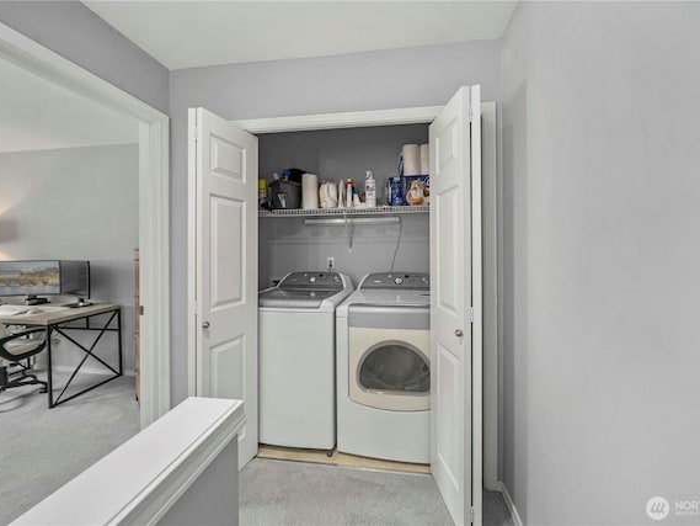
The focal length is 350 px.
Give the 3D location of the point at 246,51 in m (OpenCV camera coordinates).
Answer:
(-0.61, -1.26, 2.09)

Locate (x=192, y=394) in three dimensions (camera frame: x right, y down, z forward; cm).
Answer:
(-81, 68, 183)

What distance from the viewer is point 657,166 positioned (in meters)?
0.67

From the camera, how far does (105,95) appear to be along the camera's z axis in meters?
1.87

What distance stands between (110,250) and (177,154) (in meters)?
2.39

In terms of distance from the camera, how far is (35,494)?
1.98 metres

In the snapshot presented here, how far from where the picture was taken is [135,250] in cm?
318

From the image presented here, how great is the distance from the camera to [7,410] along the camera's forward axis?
3085 mm

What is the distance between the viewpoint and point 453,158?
158 centimetres

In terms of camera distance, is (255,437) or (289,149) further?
(289,149)

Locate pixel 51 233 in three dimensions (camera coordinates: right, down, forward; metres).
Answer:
(-3.45, -0.34, 4.17)

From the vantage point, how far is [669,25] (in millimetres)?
642

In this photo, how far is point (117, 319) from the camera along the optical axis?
399cm

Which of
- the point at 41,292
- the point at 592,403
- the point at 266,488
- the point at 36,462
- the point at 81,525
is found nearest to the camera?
the point at 81,525

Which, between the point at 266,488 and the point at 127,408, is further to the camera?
the point at 127,408

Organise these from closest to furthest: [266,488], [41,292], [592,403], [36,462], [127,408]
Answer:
[592,403] → [266,488] → [36,462] → [127,408] → [41,292]

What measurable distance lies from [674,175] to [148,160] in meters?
2.49

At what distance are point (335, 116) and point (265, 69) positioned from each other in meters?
0.58

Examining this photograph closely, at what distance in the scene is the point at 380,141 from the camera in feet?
9.35

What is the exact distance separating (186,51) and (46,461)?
2.72m

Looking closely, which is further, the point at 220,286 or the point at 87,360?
the point at 87,360

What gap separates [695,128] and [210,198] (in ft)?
6.17

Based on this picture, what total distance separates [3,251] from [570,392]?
5900mm
